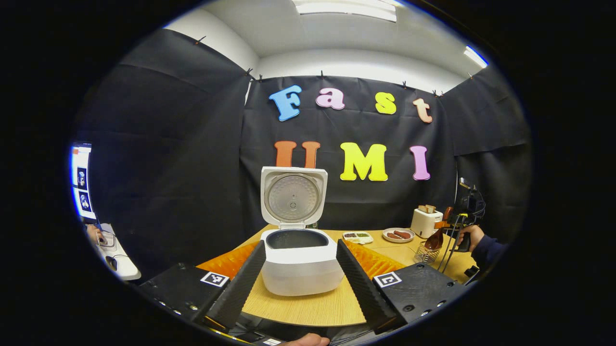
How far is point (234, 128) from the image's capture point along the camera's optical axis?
91.8cm

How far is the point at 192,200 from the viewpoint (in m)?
0.646

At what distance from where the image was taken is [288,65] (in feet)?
4.032

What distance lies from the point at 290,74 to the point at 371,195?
138.0 centimetres

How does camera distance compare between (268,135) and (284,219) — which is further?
(268,135)

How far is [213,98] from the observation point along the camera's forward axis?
2.334 ft

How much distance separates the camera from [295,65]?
3.980 feet

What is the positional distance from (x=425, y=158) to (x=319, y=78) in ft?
3.601

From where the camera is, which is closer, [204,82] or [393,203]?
[204,82]

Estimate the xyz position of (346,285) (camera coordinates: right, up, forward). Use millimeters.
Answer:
(112, -356, 317)

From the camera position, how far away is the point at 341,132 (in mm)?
992

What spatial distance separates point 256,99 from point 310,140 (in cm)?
58.2

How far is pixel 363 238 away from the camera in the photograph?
2.197ft

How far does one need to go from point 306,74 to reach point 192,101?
0.995 meters

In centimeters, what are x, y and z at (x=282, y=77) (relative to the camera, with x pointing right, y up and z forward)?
(-20.8, 93.4, 103.5)

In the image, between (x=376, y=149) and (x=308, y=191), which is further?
(x=376, y=149)

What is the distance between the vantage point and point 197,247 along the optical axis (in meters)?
0.620
